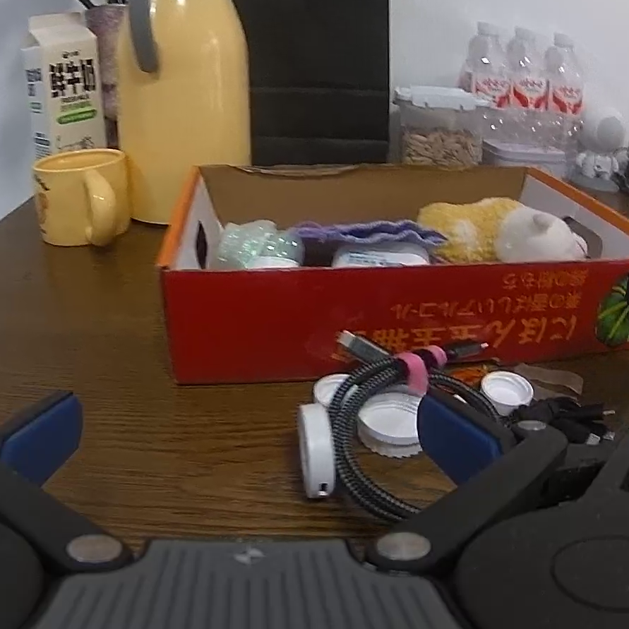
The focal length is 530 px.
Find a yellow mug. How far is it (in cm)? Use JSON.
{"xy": [78, 207], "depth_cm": 46.7}
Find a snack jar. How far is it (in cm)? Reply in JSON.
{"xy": [437, 132], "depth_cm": 59.6}
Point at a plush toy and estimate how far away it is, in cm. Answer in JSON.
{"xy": [500, 231], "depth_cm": 36.3}
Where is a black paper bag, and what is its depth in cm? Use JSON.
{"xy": [311, 40], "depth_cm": 58.6}
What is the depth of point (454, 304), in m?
0.264
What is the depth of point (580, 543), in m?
0.052
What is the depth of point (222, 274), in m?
0.254
